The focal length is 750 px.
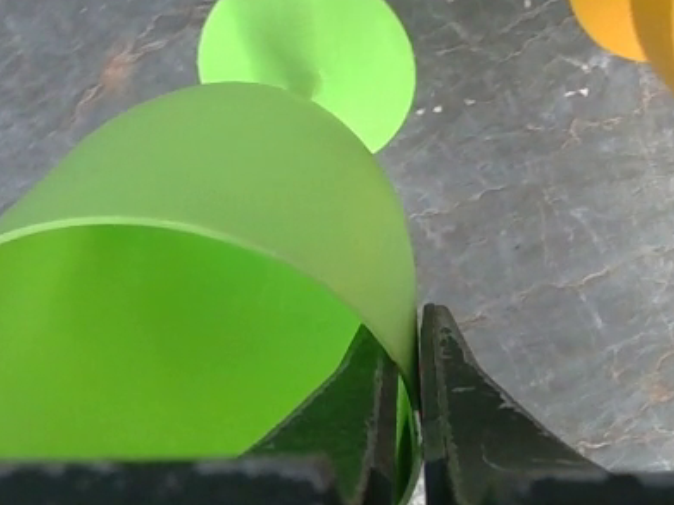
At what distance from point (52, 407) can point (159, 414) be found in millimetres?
21

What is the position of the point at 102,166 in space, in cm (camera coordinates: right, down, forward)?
(-3.6, -1.4, 12.2)

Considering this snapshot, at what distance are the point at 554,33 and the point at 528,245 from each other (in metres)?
0.09

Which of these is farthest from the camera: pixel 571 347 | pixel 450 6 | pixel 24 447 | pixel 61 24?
pixel 571 347

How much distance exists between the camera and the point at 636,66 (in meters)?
0.29

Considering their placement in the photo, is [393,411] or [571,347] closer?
[393,411]

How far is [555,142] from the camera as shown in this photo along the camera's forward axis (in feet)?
1.00

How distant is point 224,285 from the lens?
18.3 centimetres

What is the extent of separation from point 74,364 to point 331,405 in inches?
3.25

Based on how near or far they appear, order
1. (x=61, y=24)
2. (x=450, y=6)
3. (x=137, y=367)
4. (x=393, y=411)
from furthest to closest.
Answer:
(x=61, y=24) > (x=450, y=6) > (x=137, y=367) > (x=393, y=411)

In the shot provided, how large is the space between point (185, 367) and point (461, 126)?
0.18m

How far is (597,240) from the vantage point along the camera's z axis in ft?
1.04

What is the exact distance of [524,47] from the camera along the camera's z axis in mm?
291

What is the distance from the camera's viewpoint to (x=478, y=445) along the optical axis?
0.08 meters

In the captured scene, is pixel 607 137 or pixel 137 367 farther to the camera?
pixel 607 137

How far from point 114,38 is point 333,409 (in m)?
0.26

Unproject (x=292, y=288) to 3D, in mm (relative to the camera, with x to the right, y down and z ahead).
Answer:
(-10, 9, 184)

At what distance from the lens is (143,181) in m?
0.12

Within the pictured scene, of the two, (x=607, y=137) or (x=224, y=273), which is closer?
(x=224, y=273)

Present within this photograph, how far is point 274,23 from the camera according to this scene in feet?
0.81

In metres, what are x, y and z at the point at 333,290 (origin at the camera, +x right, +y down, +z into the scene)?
(0.000, 0.005, 0.106)

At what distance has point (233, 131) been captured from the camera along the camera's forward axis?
132 mm
